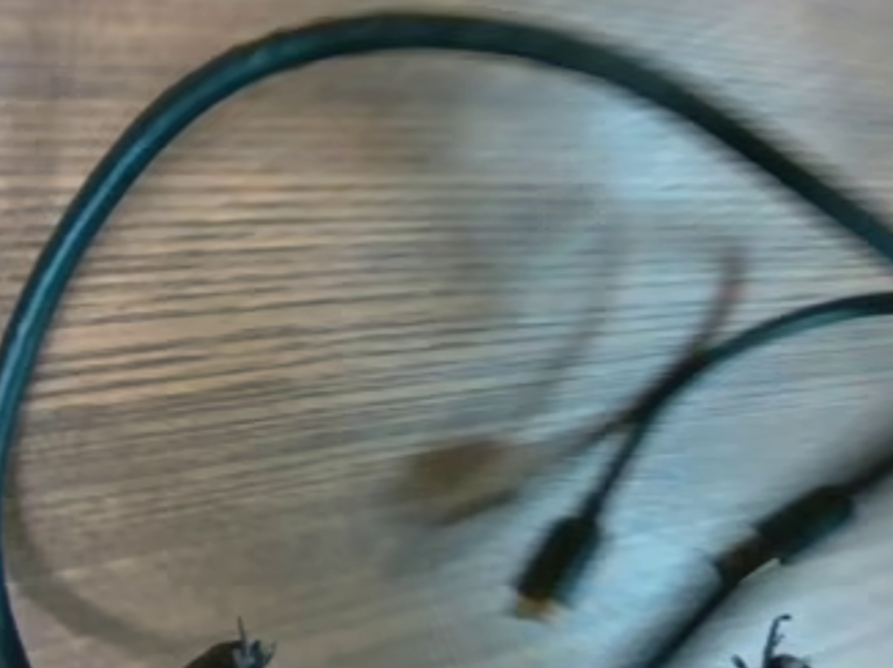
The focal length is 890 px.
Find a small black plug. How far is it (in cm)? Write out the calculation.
Position in the image: (546, 584)
Edge pixels: (525, 617), (590, 519)
Span in pixels = √((590 − 525)² + (617 − 519)²) = 118 px
Real span ≈ 3.0 cm
Distance from the camera = focal length × real span ÷ span in pixels = 890 × 3.0 ÷ 118 = 22.6 cm
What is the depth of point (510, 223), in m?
0.188
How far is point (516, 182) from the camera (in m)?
0.185
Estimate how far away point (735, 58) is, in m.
0.205
